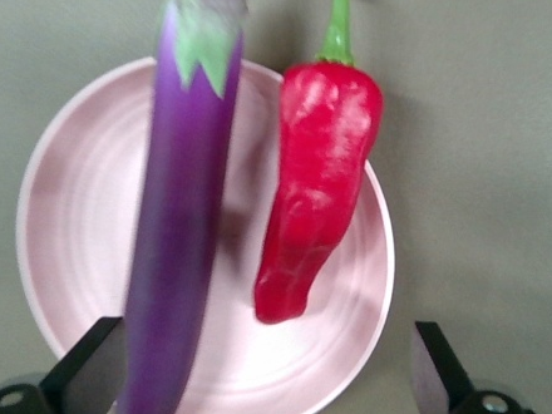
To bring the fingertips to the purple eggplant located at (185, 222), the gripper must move 41 millimeters left, 32 millimeters up and 55 millimeters forward.
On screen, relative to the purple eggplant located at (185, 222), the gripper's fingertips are lower.
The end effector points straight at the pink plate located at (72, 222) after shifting 118 millimeters left and 20 millimeters up.
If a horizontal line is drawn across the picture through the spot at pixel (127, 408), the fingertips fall above it.
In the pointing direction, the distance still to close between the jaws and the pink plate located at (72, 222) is 110 millimeters.
